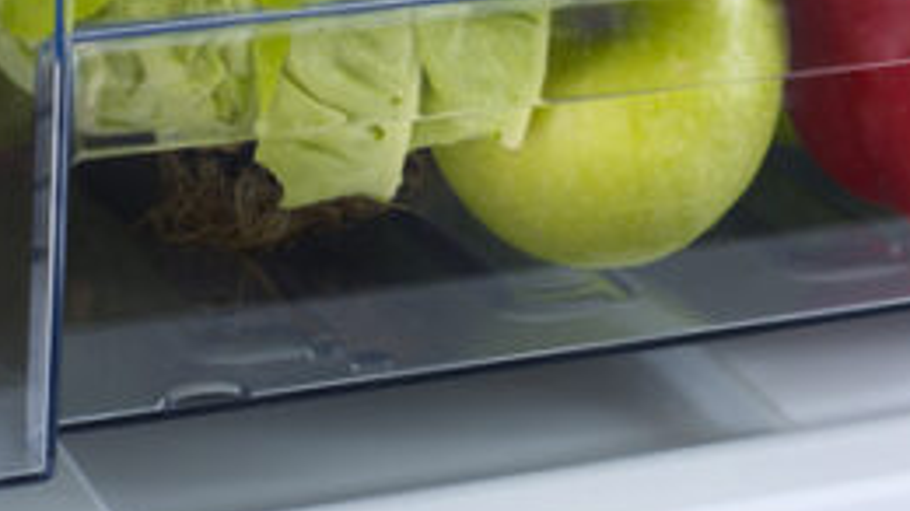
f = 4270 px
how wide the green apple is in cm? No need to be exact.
Probably around 9cm.

